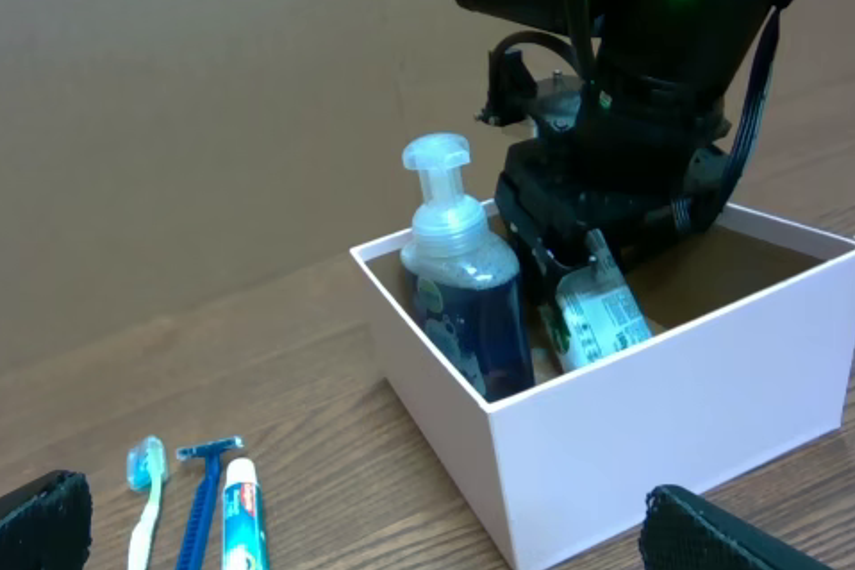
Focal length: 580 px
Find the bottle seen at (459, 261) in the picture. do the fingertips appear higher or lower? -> lower
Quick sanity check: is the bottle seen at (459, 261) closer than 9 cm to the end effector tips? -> no
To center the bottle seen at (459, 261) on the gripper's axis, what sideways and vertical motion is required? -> 4.8 cm right / 3.9 cm down
